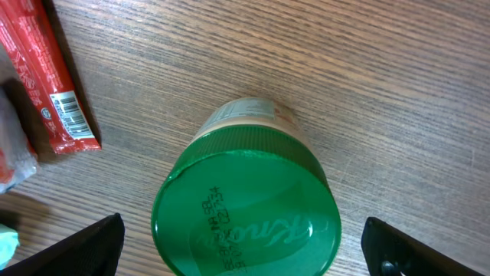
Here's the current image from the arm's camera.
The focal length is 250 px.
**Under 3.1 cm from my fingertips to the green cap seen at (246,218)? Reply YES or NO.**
YES

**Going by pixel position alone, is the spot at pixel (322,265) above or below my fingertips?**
In the 2D image, the spot at pixel (322,265) is below the fingertips.

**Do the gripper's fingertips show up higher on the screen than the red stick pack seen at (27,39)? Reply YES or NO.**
NO.

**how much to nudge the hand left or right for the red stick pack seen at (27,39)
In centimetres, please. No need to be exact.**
I'd say 12 cm to the left.

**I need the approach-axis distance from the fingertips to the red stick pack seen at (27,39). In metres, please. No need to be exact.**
Around 0.08 m to go.

